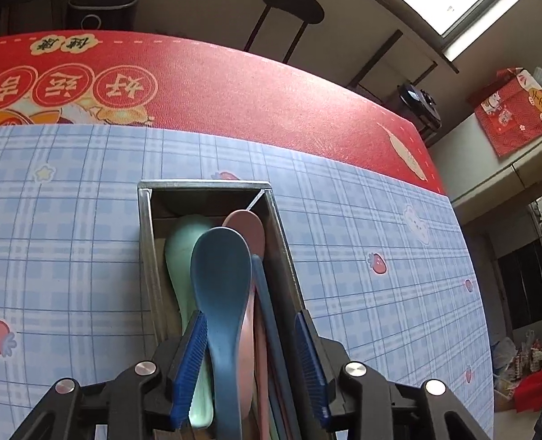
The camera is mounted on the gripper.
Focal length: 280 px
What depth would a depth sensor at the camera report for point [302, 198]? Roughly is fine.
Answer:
~0.28 m.
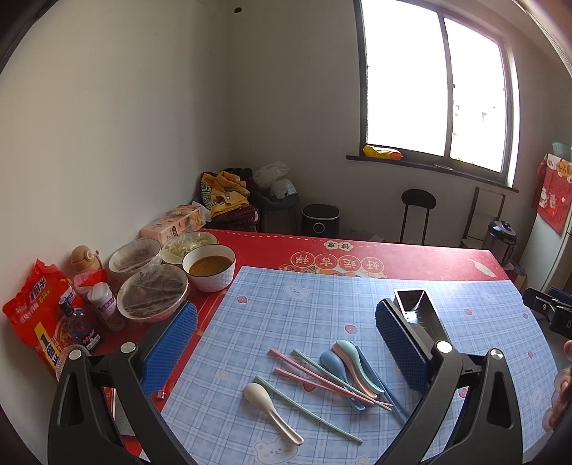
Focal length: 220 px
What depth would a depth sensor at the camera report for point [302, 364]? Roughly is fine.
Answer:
~0.37 m.
